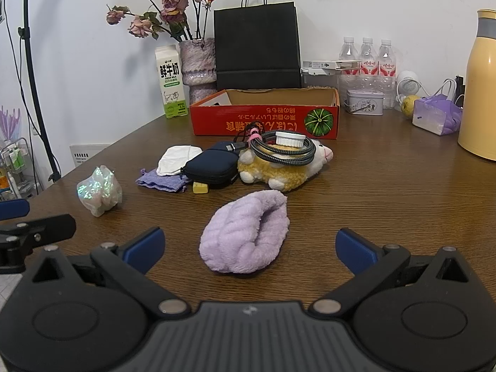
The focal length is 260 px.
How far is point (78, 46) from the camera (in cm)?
95.3
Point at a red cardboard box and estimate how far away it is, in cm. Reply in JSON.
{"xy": [308, 111], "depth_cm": 50.4}
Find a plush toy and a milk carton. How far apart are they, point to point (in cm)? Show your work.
Plush toy: pixel (282, 178), depth ≈ 33.1 cm
Milk carton: pixel (169, 66), depth ≈ 74.5 cm
Gap across the image ≈ 44.0 cm
Depth gap = 74.5 - 33.1 = 41.4 cm
Straight-line distance = √(gap across the image² + depth gap²) = √(44.0² + 41.4²) = 60.4 cm
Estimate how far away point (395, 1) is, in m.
0.623
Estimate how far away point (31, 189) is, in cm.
134.7
